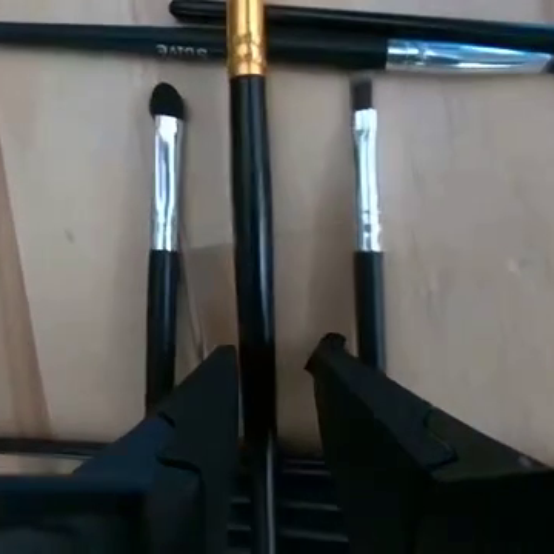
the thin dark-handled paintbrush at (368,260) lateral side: right
